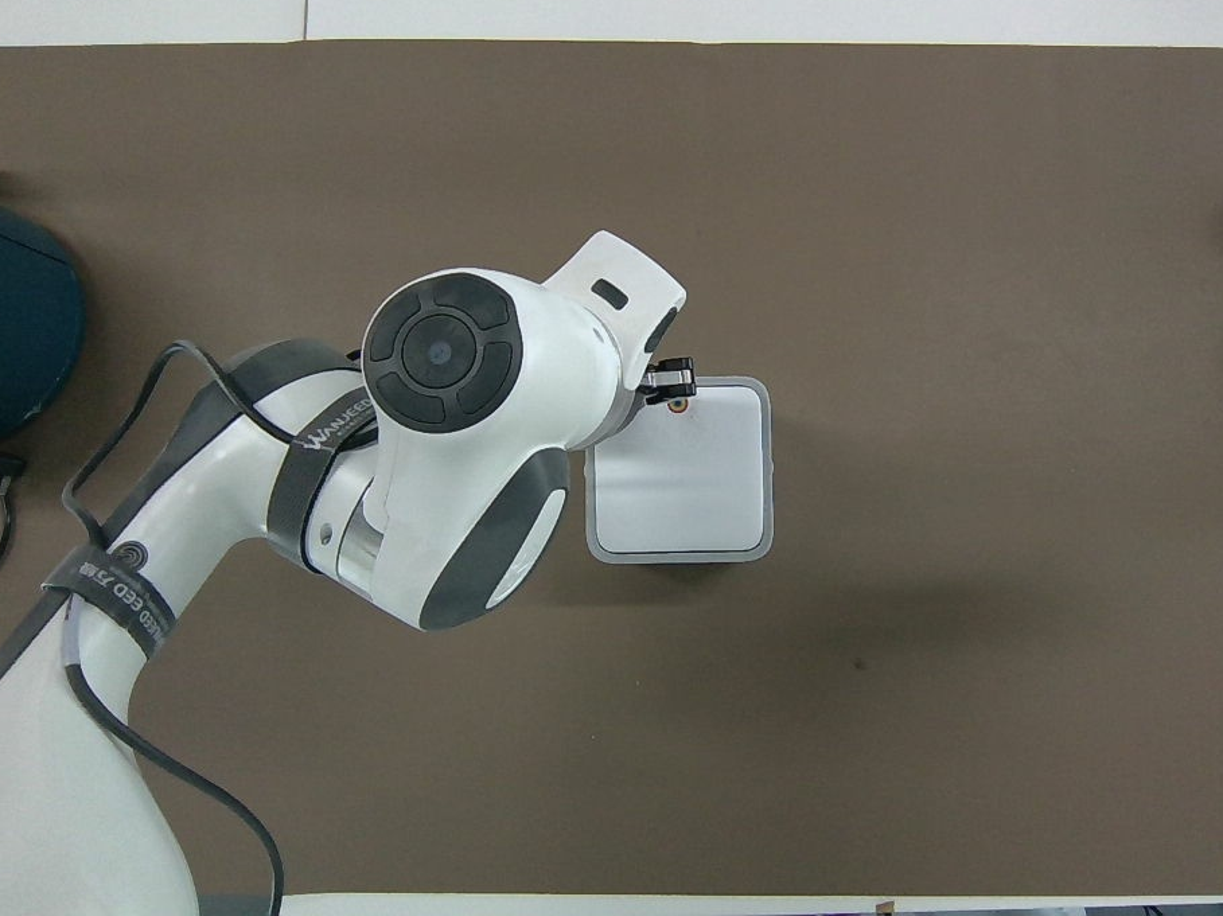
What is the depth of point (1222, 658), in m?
0.840
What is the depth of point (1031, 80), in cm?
89.4
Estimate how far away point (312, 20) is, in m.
0.906
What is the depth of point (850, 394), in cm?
85.8
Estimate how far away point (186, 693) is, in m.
0.830
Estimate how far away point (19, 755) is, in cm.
34.2
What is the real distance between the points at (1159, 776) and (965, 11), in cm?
74.3
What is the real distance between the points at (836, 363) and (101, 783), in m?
0.662
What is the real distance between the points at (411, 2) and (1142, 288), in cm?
76.2
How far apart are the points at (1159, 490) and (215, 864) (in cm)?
91.0
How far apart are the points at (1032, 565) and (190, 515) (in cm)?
69.3
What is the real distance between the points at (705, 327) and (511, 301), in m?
0.490
